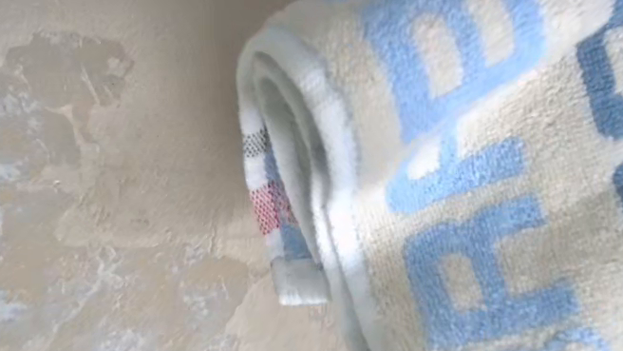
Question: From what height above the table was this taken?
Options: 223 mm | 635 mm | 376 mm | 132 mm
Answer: 223 mm

